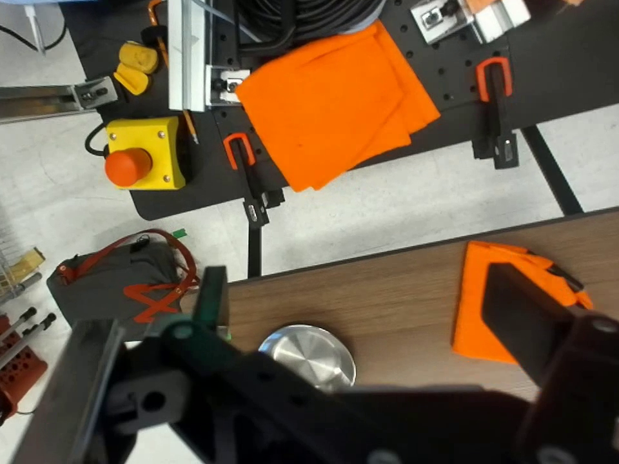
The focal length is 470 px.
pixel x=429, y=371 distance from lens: 670 millimetres.
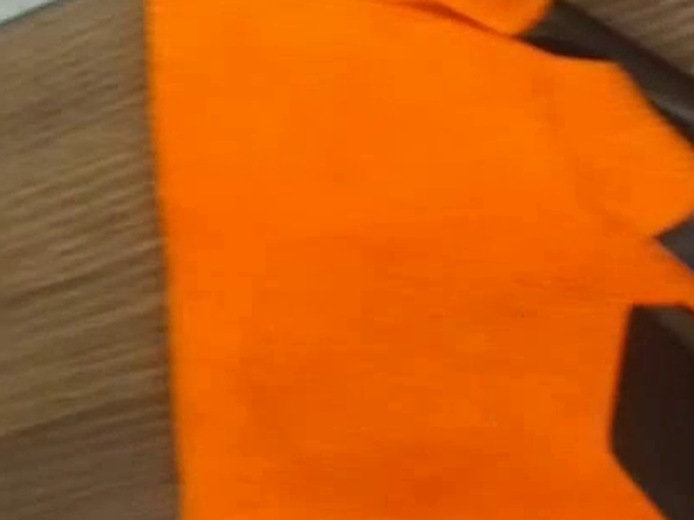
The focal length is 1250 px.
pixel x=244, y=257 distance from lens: 326 millimetres.
